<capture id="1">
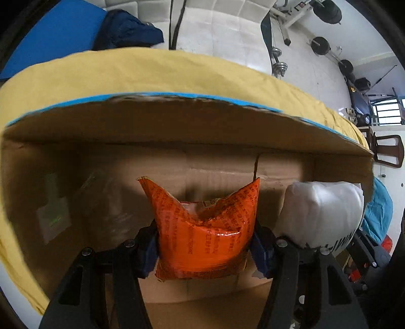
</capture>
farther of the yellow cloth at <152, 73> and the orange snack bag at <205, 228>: the yellow cloth
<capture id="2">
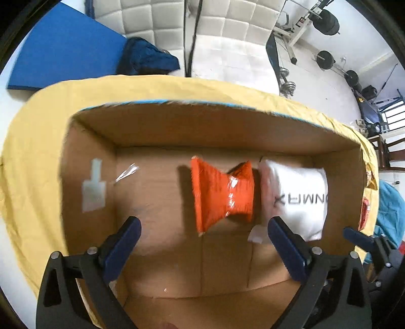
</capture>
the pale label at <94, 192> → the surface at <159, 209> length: 98 millimeters
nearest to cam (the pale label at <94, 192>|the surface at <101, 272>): the surface at <101, 272>
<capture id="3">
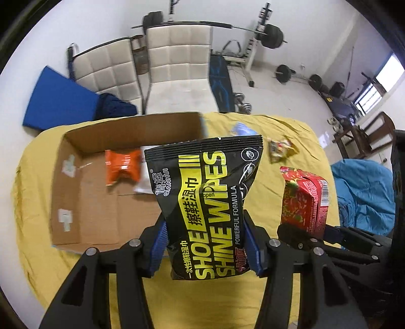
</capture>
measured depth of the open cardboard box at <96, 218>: 294 millimeters
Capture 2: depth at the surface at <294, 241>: 77 millimeters
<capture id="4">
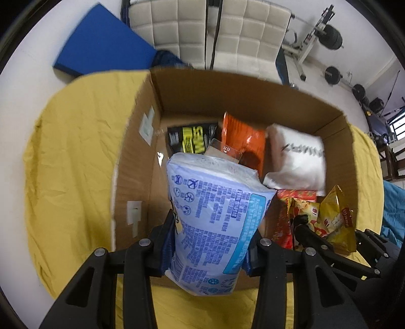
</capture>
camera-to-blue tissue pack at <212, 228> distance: 71 millimeters
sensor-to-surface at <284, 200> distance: 217 millimeters
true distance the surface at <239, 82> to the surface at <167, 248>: 212 millimeters
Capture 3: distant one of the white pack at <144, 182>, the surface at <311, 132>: the surface at <311, 132>
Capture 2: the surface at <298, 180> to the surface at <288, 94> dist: 1269 millimeters
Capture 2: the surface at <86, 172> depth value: 133 millimeters
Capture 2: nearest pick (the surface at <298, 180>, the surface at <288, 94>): the surface at <298, 180>
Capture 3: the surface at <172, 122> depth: 305 millimeters
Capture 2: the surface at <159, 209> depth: 216 millimeters
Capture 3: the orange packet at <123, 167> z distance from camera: 305 millimeters
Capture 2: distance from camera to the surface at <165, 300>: 200 millimeters
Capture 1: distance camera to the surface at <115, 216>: 142 millimeters
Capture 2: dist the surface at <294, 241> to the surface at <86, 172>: 197 millimeters
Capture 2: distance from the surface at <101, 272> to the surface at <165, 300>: 232 millimeters
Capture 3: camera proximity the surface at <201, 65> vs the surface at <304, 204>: the surface at <304, 204>
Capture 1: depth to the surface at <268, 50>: 839 millimeters
